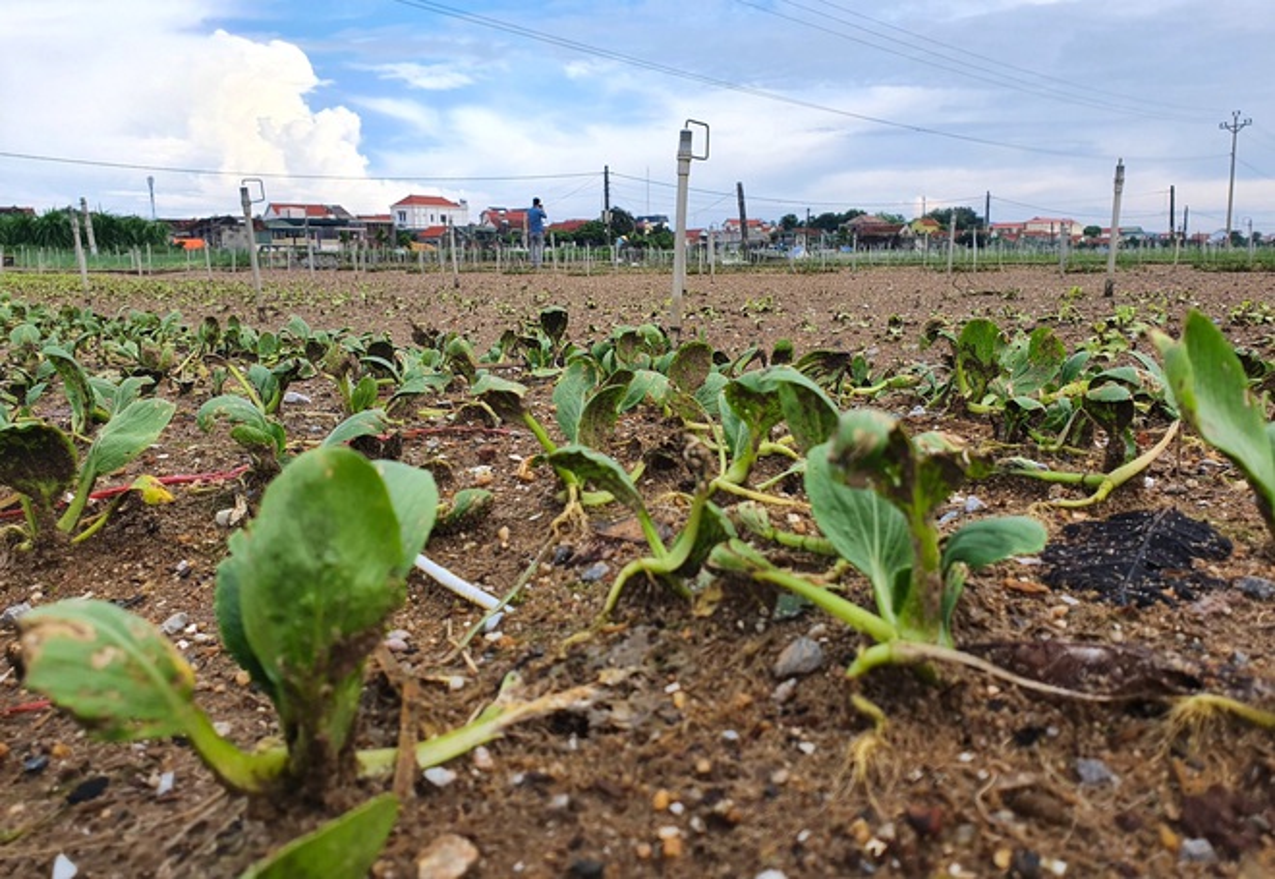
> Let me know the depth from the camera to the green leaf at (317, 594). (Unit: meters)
Depth: 0.361 m.
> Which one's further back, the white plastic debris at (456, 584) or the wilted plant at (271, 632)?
The white plastic debris, I'd say.
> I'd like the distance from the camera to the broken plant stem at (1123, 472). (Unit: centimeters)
58.8 cm.
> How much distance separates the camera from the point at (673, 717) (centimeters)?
43.2 cm.
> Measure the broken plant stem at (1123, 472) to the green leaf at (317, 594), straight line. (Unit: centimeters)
About 39.0 cm apart.
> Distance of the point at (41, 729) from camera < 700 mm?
Yep
